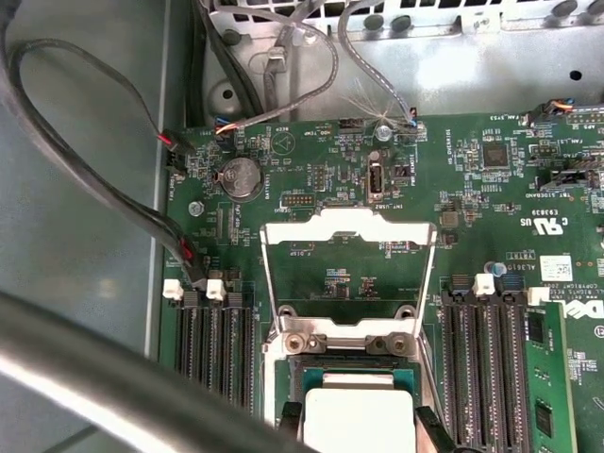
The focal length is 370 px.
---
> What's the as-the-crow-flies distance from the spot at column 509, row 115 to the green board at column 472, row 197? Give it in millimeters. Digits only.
45
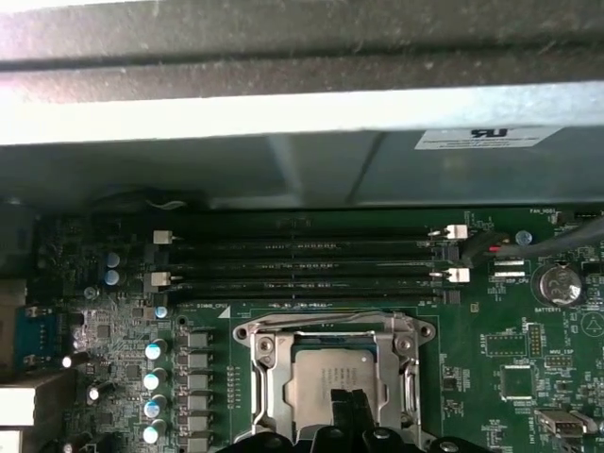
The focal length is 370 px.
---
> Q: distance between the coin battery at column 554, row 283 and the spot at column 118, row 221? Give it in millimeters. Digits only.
228
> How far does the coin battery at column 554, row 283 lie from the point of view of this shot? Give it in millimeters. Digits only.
183
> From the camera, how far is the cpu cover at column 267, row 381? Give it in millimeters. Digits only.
186
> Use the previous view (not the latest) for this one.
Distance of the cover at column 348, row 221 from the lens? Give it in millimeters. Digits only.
128
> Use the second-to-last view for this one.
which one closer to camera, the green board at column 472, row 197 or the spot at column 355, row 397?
spot at column 355, row 397
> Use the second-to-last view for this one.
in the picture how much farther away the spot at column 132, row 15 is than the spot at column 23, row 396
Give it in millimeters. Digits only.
60
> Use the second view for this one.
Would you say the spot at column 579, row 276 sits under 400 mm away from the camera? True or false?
True
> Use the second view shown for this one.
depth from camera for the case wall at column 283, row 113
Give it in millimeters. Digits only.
49
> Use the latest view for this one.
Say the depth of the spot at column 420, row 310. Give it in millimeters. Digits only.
191
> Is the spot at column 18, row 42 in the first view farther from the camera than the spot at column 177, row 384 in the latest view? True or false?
False
